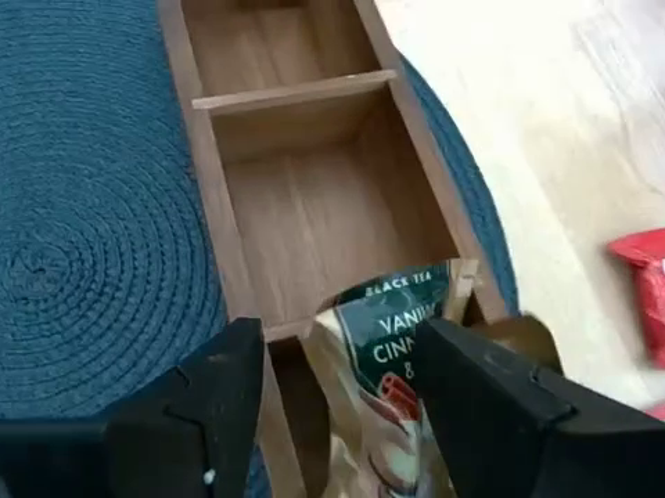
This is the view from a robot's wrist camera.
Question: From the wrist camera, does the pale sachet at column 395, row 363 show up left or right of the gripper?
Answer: Right

